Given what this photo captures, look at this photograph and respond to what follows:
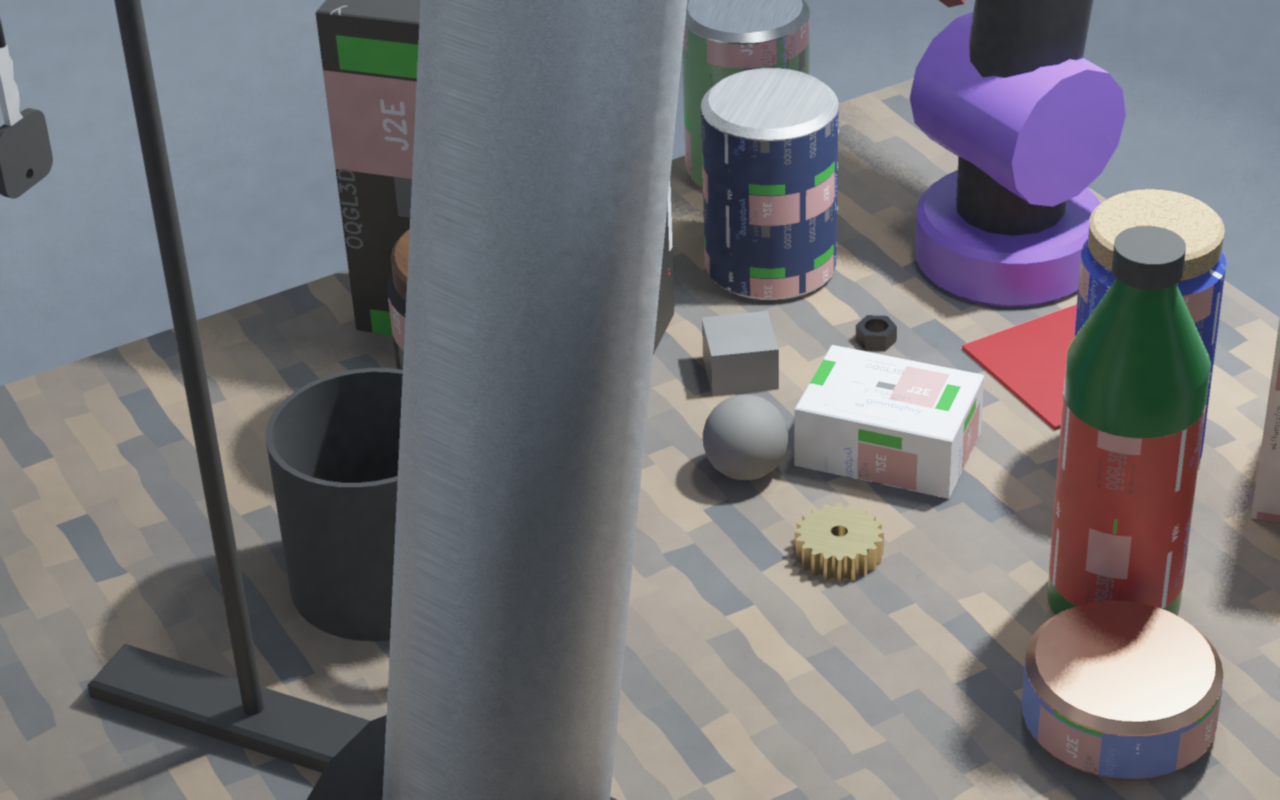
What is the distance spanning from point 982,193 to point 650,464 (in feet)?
0.81

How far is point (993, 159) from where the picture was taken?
4.249 feet

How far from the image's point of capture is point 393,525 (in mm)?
1106

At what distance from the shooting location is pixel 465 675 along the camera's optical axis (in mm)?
764

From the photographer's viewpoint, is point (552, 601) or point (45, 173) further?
point (45, 173)

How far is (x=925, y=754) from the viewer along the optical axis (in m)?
1.07

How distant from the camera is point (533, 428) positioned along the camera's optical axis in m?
0.72

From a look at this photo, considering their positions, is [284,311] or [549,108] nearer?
[549,108]

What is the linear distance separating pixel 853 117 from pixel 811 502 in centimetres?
38.1

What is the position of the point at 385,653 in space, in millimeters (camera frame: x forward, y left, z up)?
(1137, 118, -118)

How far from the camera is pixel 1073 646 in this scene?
107.2cm

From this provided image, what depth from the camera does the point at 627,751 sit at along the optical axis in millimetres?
1080

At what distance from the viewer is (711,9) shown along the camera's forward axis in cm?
140.4

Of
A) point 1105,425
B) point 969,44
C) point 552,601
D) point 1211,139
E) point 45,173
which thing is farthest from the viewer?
point 1211,139

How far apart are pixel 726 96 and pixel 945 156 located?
20.7 centimetres

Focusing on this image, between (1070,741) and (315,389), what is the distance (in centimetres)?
38.4

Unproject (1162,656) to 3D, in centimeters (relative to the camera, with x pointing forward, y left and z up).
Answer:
(106.5, -22.7, -11.1)
